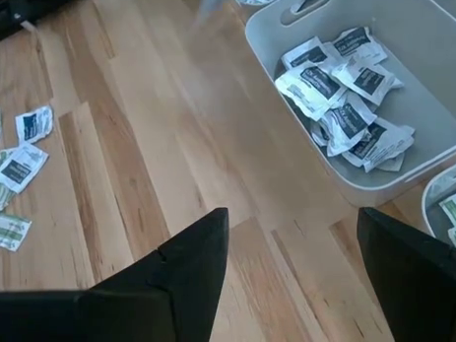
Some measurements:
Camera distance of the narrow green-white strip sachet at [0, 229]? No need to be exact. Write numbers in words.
Thirty-six centimetres.
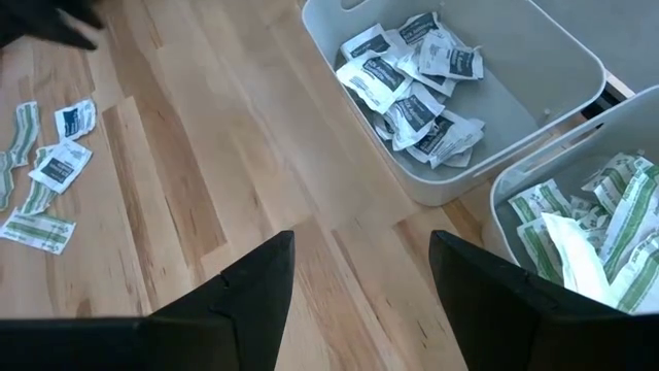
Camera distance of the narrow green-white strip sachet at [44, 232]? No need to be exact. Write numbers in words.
Thirty-five centimetres.
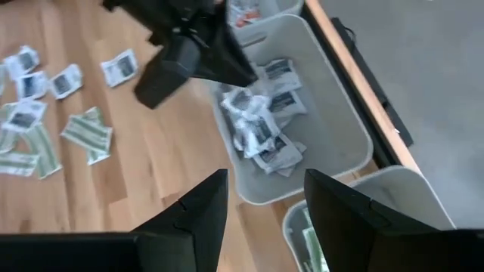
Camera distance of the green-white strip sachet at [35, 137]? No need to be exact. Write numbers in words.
Thirty-seven centimetres.
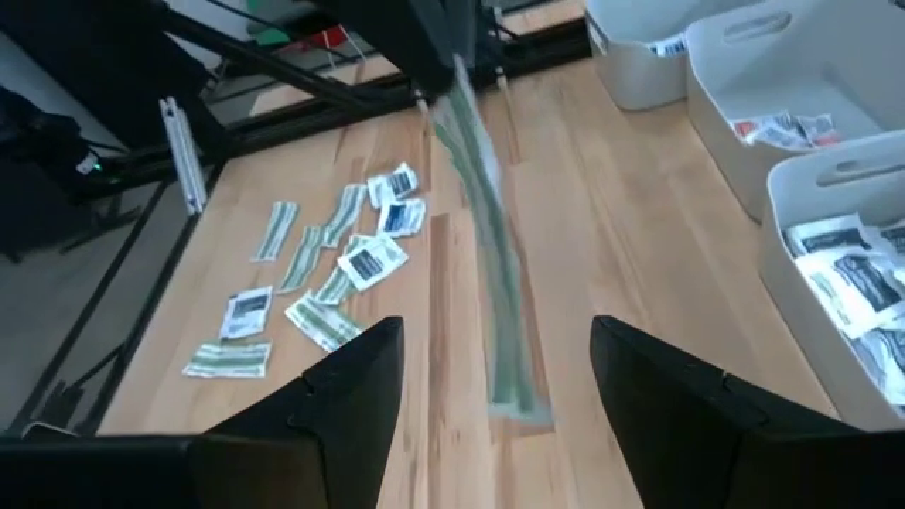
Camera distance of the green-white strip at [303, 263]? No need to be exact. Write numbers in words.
Forty-seven centimetres.
